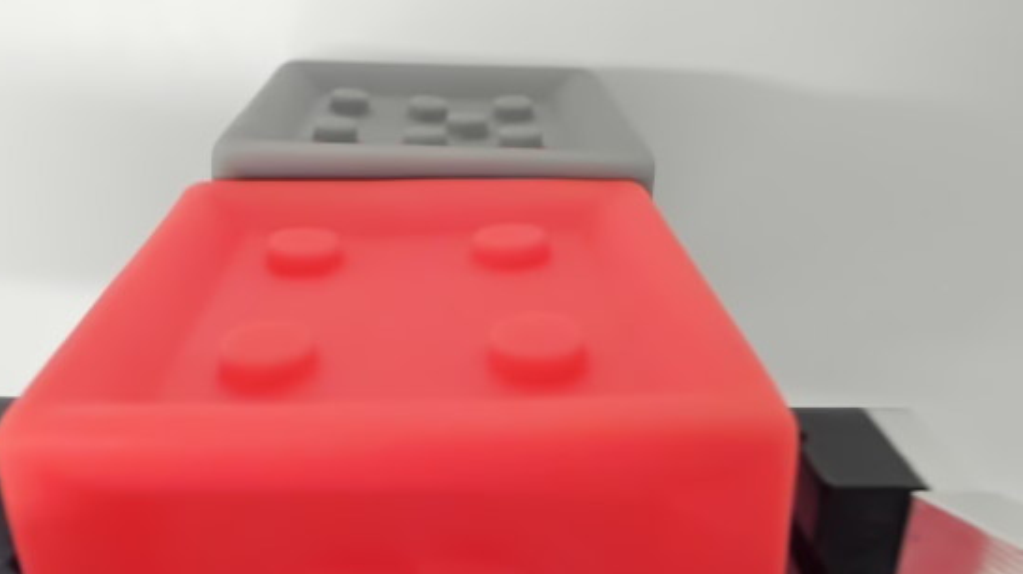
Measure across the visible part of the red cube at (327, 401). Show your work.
Physical size ≈ 5.6 cm
Edge pixels: (19, 401), (780, 401)
Apparent size = 780 - 19 = 761 px
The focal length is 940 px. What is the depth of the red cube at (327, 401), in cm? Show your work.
Distance from the camera = focal length · physical size / apparent size = 940 · 5.6 / 761 = 6.9 cm
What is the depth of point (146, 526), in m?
0.069
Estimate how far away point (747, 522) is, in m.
0.071
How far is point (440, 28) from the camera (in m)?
0.164
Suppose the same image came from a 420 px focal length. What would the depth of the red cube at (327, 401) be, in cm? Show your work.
Distance from the camera = focal length · physical size / apparent size = 420 · 5.6 / 761 = 3.1 cm
